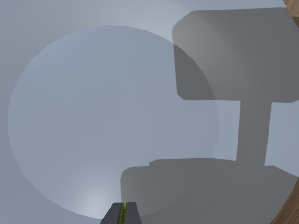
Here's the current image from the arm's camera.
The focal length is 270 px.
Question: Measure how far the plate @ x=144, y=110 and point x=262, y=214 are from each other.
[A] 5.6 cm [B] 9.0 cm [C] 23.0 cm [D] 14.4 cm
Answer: [B]

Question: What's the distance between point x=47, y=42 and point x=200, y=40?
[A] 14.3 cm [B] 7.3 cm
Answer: [B]

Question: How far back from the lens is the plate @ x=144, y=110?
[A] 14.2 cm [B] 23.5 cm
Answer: [A]

